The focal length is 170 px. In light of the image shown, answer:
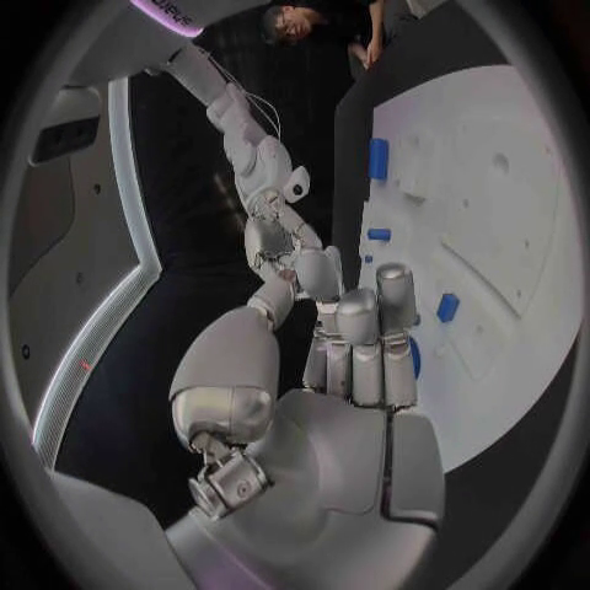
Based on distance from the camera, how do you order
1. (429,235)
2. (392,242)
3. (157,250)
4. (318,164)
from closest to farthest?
(429,235)
(392,242)
(318,164)
(157,250)

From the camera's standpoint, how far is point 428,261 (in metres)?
0.171

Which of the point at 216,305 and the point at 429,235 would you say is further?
the point at 216,305

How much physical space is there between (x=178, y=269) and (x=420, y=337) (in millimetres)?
2074

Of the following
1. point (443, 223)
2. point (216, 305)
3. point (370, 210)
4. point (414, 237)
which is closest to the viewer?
point (443, 223)

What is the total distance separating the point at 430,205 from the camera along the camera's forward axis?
0.155 meters

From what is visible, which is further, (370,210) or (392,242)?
(370,210)

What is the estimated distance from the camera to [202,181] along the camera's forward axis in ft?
3.098

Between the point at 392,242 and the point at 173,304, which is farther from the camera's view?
the point at 173,304

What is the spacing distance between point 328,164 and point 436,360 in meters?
0.792

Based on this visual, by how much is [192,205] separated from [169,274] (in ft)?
2.727

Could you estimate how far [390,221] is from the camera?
10.05 inches

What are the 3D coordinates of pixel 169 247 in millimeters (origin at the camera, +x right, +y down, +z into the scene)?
(-1358, -393, 1429)

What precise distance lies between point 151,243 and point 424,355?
7.308ft

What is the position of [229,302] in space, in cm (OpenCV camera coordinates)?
(-48.8, 5.2, 114.1)

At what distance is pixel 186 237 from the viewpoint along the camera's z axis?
1.296 meters

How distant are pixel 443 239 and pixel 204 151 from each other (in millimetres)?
1210

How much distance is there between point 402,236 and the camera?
0.225m

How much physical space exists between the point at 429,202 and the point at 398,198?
74 mm

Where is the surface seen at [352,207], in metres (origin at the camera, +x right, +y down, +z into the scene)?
(0.170, -0.215, 0.474)

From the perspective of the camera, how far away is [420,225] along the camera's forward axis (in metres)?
0.179

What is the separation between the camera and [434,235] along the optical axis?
0.511ft

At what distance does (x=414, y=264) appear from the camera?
0.200m
